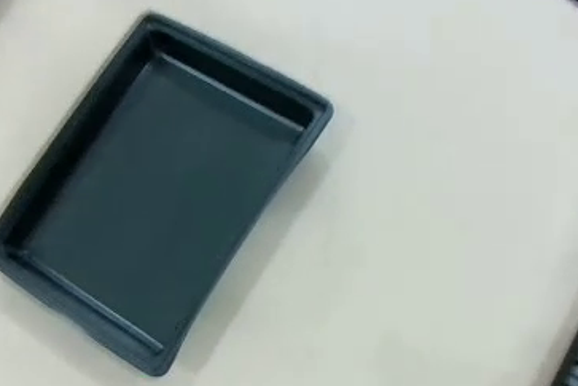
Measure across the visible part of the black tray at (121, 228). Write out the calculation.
Real size ≈ 18.7 cm
Opposite edges: (69, 316), (238, 53)
Size in pixels = √((238 − 69)² + (316 − 53)²) = 313 px
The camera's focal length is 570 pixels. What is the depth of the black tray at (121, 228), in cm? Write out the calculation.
Depth = focal length × real size ÷ size in pixels = 570 × 18.7 ÷ 313 = 34.1 cm
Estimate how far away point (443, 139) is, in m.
0.352
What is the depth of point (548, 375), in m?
0.322
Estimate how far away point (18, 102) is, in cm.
37.0
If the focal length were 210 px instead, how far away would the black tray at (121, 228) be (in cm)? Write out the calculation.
Depth = focal length × real size ÷ size in pixels = 210 × 18.7 ÷ 313 = 12.5 cm
